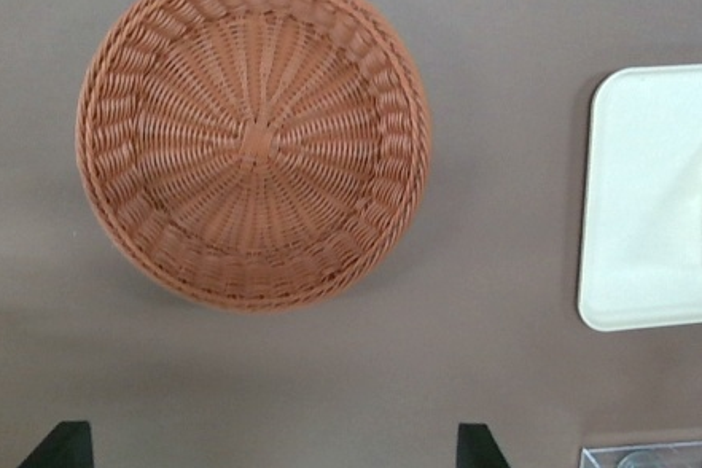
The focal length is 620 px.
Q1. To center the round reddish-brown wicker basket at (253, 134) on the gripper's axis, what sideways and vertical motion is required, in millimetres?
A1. left by 49 mm; up by 75 mm

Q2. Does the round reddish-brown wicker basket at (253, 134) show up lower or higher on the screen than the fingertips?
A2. higher

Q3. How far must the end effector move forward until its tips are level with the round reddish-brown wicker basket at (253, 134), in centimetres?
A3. 40.3 cm

